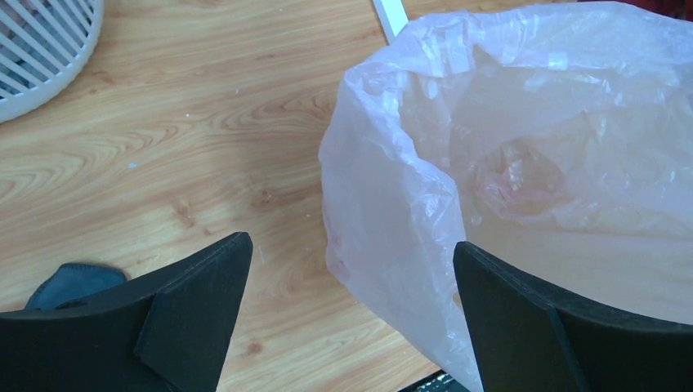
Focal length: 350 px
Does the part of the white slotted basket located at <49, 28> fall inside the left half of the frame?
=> Yes.
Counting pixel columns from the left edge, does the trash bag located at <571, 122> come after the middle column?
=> Yes.
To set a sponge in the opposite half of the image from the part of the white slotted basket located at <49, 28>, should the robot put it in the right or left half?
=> Right.
